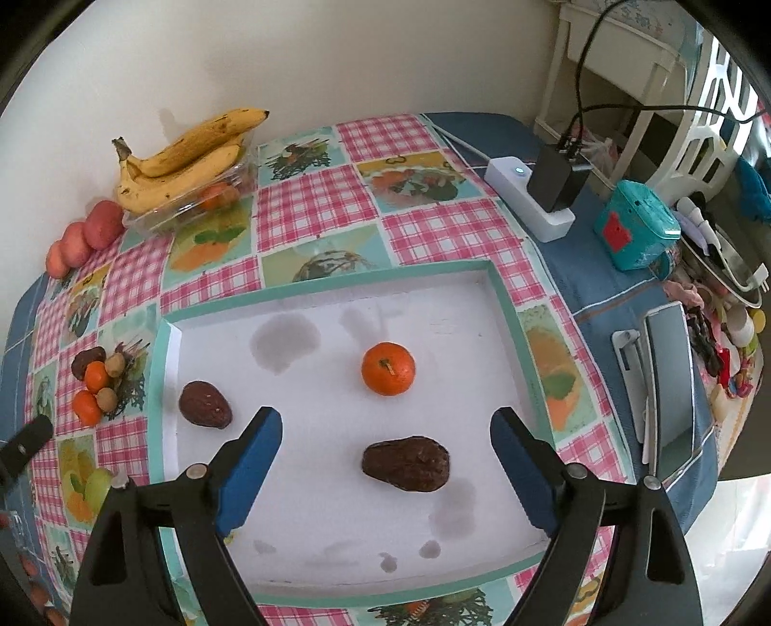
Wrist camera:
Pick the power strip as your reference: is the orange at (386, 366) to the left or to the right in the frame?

Left.

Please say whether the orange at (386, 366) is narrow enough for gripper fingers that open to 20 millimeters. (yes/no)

No.

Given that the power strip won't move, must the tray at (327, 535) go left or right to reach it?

Right.

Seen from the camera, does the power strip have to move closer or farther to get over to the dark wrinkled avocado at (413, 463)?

Closer.

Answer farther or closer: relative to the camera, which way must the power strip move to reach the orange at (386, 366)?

Closer.

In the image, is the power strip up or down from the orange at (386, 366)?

Up.

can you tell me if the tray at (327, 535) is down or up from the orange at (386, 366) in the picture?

Down.

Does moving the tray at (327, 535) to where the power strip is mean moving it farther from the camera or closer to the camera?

Farther.

